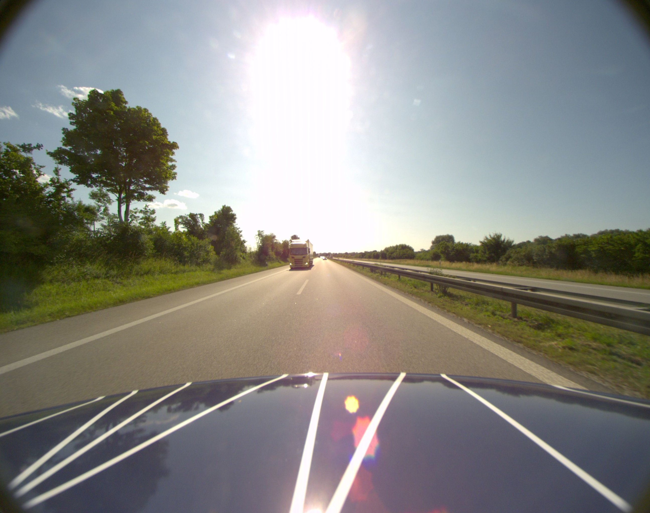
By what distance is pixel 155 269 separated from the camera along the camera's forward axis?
50.2 feet

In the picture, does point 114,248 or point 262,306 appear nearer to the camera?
point 262,306

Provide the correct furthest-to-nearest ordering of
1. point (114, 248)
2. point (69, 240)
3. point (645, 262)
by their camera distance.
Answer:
1. point (645, 262)
2. point (114, 248)
3. point (69, 240)

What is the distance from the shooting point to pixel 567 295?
366 inches

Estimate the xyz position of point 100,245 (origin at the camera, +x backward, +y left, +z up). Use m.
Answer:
(-12.98, 12.82, 0.77)

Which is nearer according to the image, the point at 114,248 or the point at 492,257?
the point at 114,248

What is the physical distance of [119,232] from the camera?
557 inches

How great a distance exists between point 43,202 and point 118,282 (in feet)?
22.9

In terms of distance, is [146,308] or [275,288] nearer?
[146,308]

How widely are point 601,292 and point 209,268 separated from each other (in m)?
27.0

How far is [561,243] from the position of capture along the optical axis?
24.1 metres

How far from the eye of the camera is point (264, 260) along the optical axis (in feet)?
145

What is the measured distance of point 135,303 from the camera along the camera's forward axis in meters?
9.06

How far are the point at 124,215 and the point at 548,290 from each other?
78.9 feet

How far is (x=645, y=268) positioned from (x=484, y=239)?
18.0m

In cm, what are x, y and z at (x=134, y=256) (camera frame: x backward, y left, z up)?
(-1467, 1231, 14)

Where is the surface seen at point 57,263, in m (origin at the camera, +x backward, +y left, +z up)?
(-10.05, 11.84, -0.18)

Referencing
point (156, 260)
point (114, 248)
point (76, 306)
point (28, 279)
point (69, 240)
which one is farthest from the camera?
point (156, 260)

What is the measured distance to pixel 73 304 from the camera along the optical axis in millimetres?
8641

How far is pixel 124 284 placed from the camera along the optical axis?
12.1 metres

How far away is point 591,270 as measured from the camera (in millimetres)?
22959

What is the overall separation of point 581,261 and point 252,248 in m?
49.2

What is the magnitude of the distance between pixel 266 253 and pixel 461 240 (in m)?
38.9
